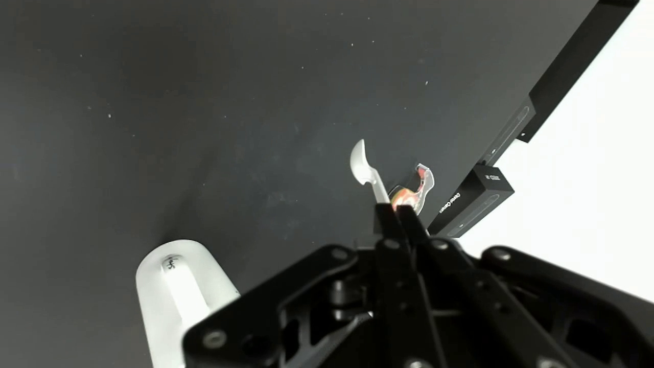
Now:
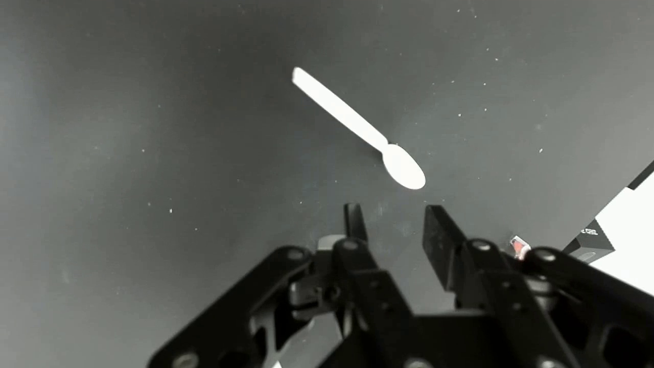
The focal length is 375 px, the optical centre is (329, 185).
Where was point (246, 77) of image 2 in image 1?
out of view
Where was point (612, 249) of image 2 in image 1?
[512, 191]
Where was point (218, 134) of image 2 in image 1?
[145, 47]
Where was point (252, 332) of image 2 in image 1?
on the gripper
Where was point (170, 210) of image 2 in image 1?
[109, 115]
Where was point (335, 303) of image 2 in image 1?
on the gripper
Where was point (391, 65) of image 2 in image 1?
out of view
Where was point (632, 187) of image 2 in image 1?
[525, 140]
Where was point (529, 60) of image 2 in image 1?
out of view
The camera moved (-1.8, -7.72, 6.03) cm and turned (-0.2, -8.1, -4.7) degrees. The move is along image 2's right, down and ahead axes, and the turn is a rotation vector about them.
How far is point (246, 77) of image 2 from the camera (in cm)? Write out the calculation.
In image 1: out of view, so can't triangulate
Depth by eye ≈ 20.6 cm
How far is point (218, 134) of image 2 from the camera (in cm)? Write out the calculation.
In image 1: (145, 47)
Lens distortion: small
Corrected for the turn = (145, 47) rotated by (0.2, 8.1, 4.7) degrees = (218, 41)
Parallax in y = 41 - 134 = -93 px
Pixels from centre = 41 - 185 = -144 px
Depth = (focal length · move down - pixels from centre · move ahead) / parallax = (375 · (-7.72) - (-144) · 6.03) / (-93) = (-2895 - (-868.32)) / (-93) = -2026.68 / (-93) = 21.8 cm
